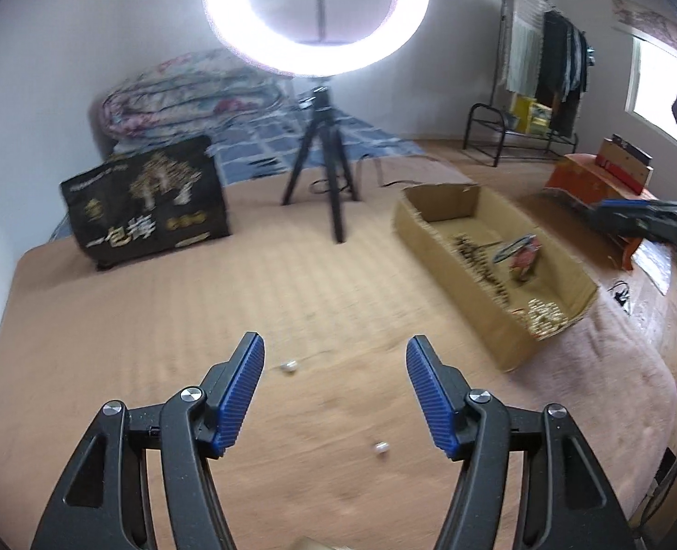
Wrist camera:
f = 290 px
Operator: What's the 3D distance the spot at (x=551, y=117) to the spot at (x=452, y=135)? Answer in inches.
Robot: Approximately 38.2 in
Operator: Compare the spot at (x=282, y=441) with the spot at (x=551, y=142): which one is closer to the camera?
Robot: The spot at (x=282, y=441)
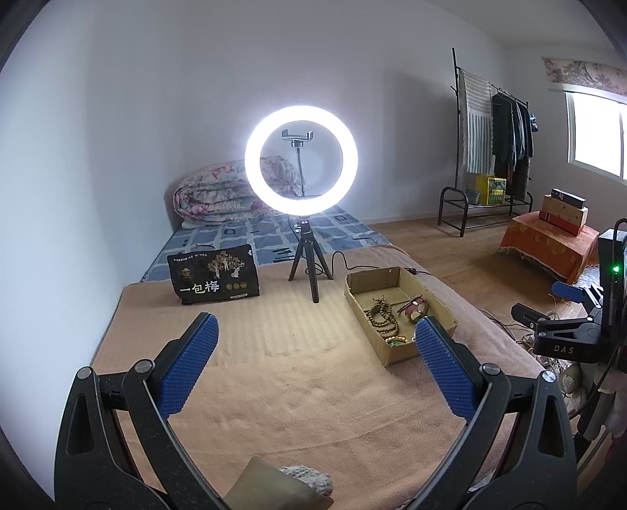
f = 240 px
Operator: What's the 3D distance the spot at (x=185, y=315) to the spot at (x=333, y=102)? Answer in inches.
Robot: Approximately 68.9 in
Operator: Compare the spot at (x=185, y=315) with the spot at (x=443, y=129): which one is closer to the camera?
Robot: The spot at (x=185, y=315)
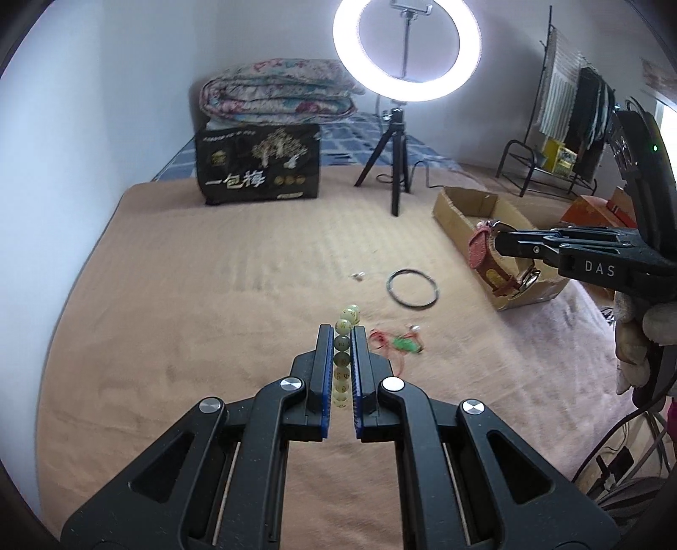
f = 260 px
Operator: What's the 3D distance the spot at (x=479, y=444) to the spot at (x=338, y=380)? Answer in inches.
Robot: Approximately 3.2 in
Operator: Compare the spot at (x=479, y=444) with the spot at (x=373, y=105): which one is closer to the camera?
Robot: The spot at (x=479, y=444)
